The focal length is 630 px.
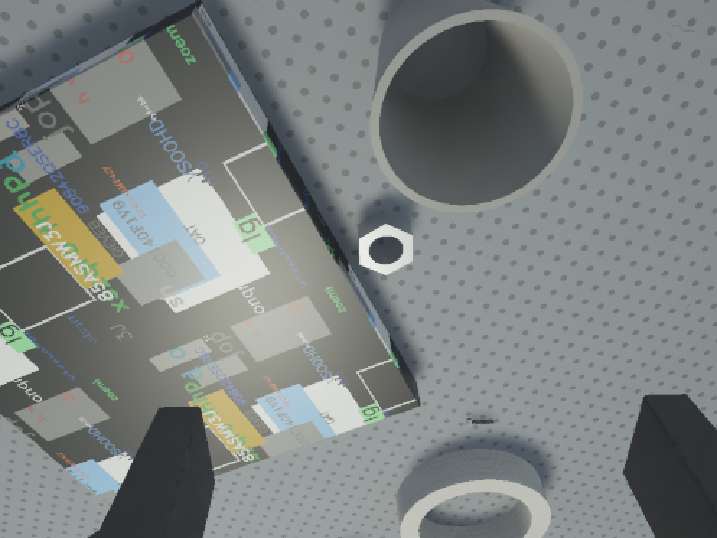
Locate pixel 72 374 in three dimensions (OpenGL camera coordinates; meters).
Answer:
(-0.151, -0.056, -0.328)

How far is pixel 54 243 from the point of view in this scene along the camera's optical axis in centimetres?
28.1

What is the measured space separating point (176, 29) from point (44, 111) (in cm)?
6.5

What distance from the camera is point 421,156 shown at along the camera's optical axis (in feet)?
0.769

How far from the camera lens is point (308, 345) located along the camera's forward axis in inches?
12.86

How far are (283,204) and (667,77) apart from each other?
175 mm

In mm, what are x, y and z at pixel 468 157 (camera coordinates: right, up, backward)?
(41, 42, -238)

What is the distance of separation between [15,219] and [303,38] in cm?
14.9

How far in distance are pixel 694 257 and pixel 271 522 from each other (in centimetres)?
32.4

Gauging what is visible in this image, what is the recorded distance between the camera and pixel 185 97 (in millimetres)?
247

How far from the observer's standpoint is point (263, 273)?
298 mm

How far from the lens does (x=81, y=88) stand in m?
0.242

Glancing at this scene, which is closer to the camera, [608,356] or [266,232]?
[266,232]

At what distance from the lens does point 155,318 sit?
31.0 centimetres

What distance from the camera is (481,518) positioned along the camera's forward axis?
1.514 feet
